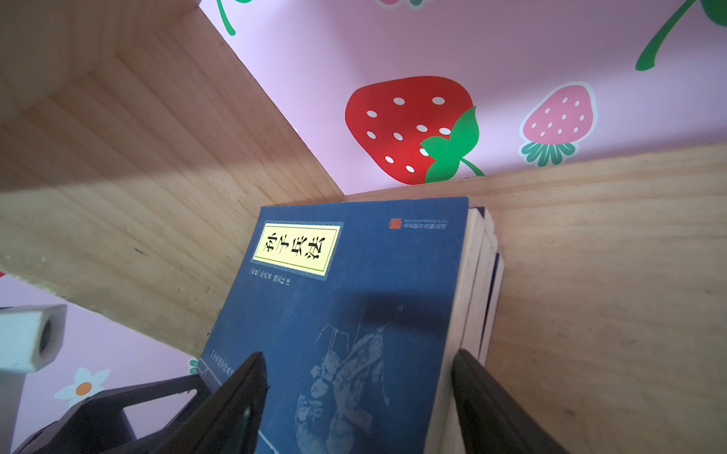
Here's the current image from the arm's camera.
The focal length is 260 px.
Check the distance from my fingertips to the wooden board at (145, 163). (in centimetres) 18.7 cm
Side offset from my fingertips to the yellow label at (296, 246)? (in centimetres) Left by 4.2 cm
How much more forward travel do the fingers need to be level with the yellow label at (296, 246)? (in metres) 0.090 m
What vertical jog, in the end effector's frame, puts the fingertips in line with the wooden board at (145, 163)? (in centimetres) Up by 4.3 cm
